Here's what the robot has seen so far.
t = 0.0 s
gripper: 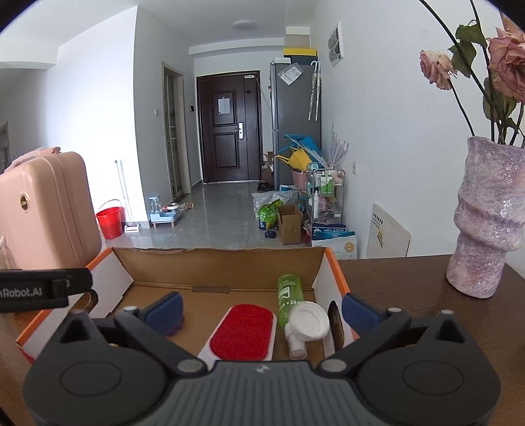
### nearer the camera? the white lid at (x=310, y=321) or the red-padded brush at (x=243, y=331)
the red-padded brush

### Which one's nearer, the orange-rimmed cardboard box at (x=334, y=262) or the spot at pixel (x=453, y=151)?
the orange-rimmed cardboard box at (x=334, y=262)

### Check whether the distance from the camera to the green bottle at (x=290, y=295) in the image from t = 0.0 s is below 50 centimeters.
yep

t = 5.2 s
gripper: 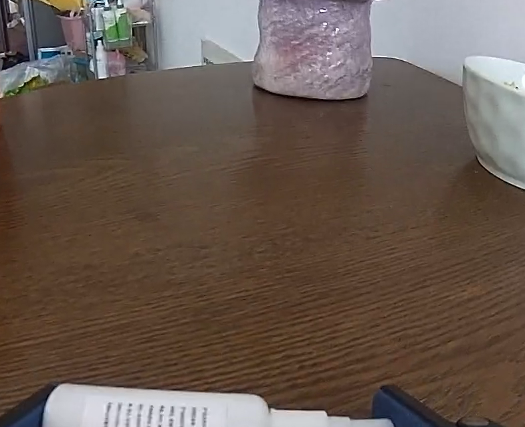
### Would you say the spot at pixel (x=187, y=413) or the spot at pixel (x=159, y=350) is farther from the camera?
the spot at pixel (x=159, y=350)

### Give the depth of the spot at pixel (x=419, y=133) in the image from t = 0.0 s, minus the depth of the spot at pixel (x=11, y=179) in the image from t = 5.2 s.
43.3 centimeters

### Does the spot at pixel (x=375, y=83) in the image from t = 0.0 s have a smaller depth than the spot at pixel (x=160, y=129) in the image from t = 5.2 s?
nope

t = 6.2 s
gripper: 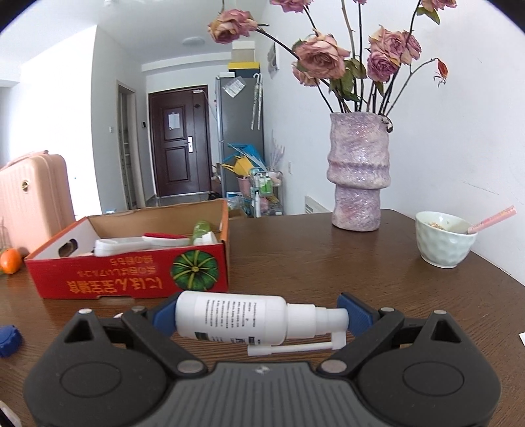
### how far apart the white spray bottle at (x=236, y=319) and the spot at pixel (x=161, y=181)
about 489.5 centimeters

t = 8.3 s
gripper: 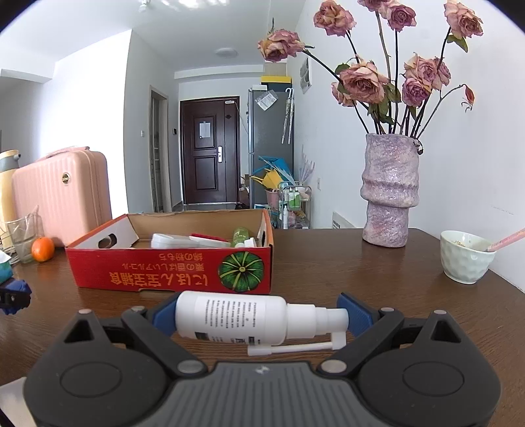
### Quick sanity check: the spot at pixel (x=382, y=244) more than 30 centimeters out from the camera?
yep

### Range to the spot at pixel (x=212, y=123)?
about 429.1 centimeters

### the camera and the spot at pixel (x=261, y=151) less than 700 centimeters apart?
yep

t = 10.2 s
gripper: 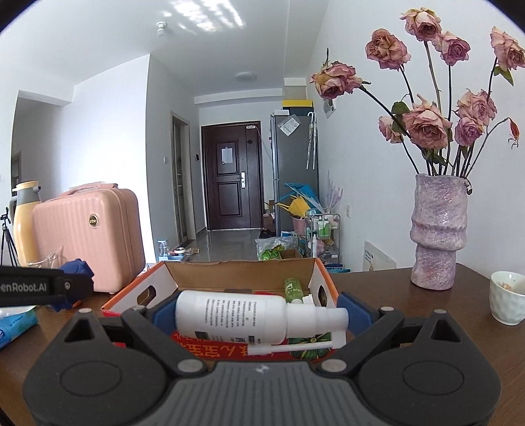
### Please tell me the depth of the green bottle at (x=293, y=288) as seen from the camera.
about 43.1 centimeters

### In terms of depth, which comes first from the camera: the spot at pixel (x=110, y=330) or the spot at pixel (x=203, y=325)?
the spot at pixel (x=110, y=330)

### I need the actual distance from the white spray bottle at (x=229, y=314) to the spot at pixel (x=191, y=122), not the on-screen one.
about 457.7 centimeters

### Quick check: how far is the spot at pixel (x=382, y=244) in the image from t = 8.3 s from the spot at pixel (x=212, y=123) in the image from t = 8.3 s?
about 456.9 centimeters

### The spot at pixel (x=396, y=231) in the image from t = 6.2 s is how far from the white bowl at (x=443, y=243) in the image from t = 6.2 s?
about 18.6 centimeters

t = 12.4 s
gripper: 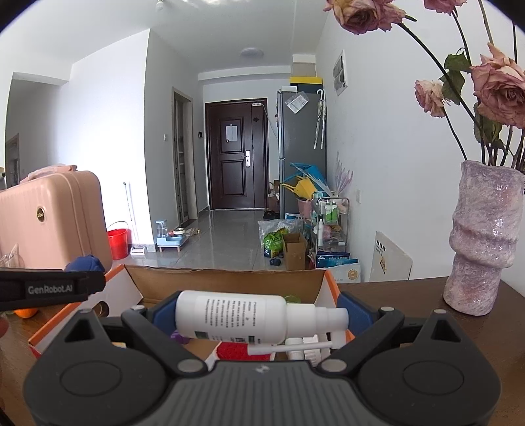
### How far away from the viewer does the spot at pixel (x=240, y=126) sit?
about 421.3 centimeters

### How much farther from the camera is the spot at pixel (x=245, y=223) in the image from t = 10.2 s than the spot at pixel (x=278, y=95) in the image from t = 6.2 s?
296.1 centimeters

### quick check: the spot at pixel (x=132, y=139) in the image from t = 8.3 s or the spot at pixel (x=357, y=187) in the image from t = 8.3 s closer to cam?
the spot at pixel (x=357, y=187) in the image from t = 8.3 s

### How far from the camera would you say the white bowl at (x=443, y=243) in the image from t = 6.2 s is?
about 29.5 centimeters

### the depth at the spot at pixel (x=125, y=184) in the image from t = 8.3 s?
about 247.0 centimeters

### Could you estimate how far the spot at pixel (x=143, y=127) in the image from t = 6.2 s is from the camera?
about 371.9 centimeters

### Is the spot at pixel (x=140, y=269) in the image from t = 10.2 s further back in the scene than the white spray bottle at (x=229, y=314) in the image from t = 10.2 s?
yep

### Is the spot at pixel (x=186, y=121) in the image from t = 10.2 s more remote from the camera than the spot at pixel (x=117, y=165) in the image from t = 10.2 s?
yep

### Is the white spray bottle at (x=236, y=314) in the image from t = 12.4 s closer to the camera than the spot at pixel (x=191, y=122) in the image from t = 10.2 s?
yep

